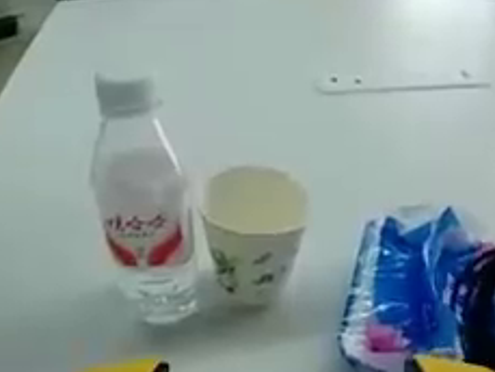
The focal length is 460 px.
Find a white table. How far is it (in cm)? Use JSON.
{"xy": [230, 61], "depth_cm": 66.6}
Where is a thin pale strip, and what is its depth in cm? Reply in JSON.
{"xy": [403, 83], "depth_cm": 63.9}
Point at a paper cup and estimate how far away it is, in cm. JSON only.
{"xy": [251, 234], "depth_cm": 26.2}
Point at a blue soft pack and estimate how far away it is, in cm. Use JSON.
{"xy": [403, 282], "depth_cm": 30.2}
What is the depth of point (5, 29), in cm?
281.6
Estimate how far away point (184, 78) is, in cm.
61.4
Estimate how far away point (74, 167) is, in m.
0.434
